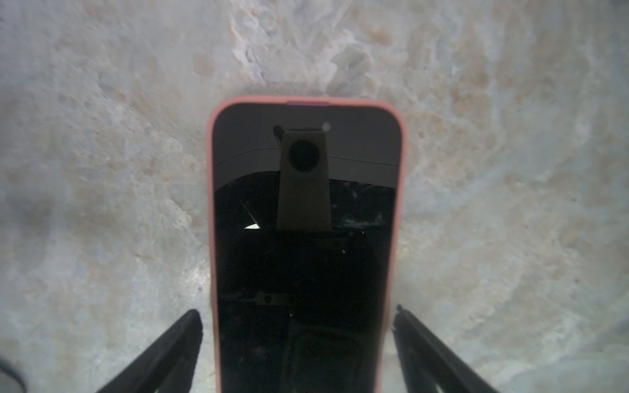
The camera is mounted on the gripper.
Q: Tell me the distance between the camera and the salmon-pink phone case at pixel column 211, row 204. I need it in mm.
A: 90 mm
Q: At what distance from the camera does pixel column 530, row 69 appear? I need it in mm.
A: 86 mm
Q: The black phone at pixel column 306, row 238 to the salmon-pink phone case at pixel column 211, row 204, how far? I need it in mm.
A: 41 mm
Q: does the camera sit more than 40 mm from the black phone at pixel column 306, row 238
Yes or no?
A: Yes
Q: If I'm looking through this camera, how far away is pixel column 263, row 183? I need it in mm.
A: 86 mm
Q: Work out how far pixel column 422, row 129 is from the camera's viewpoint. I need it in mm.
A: 90 mm
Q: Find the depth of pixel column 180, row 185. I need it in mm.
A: 96 mm
